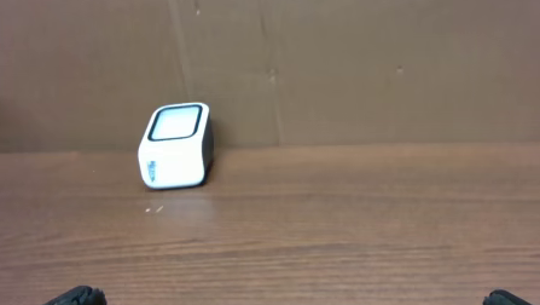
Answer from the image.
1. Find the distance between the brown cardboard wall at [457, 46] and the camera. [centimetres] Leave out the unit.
52.4
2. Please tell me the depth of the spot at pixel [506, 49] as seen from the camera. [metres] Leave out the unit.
0.508
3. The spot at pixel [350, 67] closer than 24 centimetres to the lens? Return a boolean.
False
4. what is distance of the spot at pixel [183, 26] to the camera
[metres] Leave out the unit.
0.618
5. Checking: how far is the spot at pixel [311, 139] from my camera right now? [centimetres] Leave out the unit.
64.1
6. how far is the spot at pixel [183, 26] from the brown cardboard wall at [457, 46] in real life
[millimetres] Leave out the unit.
404
